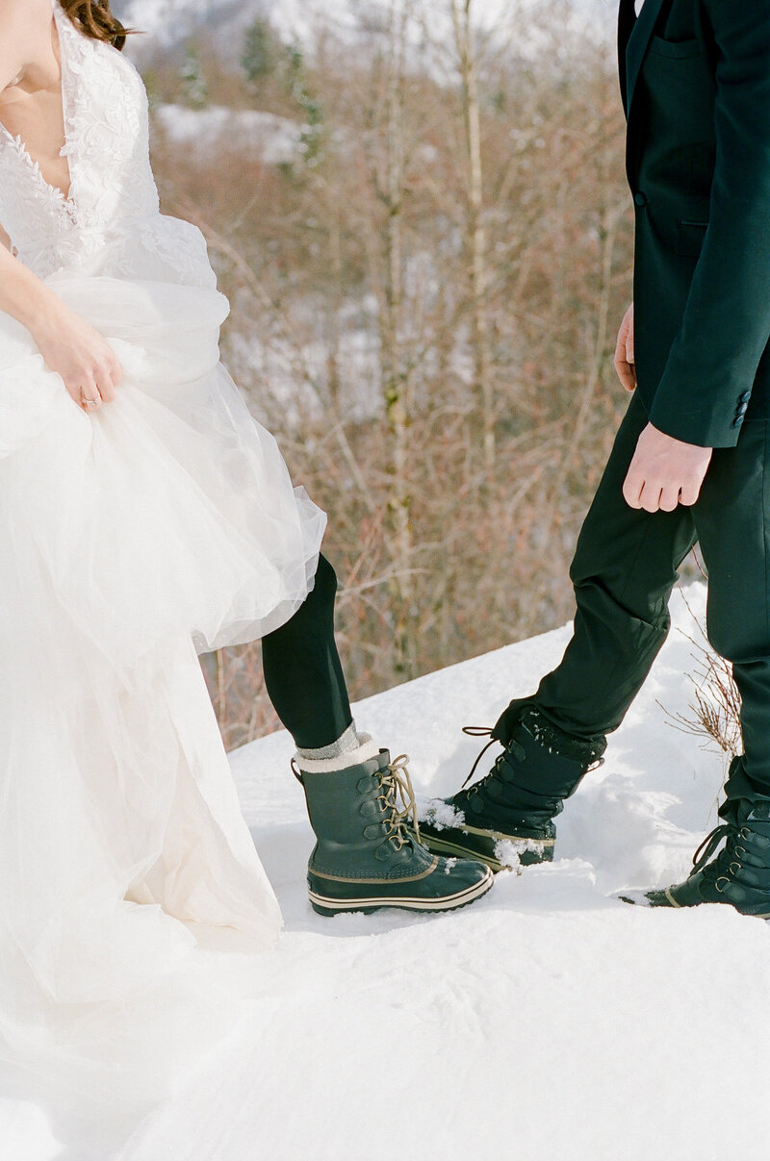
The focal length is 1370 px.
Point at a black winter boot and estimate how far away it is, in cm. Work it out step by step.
Position in the image: (378, 845)
Edges: (295, 771), (453, 908)
Size in pixels = √((453 - 295)² + (908 - 771)²) = 209 px
True size ≈ 31.5 cm
Depth = focal length × true size / size in pixels = 1370 × 31.5 / 209 = 206.5 cm
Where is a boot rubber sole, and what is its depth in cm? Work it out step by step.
Position in the image: (398, 900)
Edges: (310, 904), (489, 888)
Size in pixels = √((489 - 310)² + (904 - 888)²) = 180 px
True size ≈ 27.1 cm
Depth = focal length × true size / size in pixels = 1370 × 27.1 / 180 = 206.3 cm
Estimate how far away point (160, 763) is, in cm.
183.2
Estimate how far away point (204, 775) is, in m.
1.883
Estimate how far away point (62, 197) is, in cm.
182.7
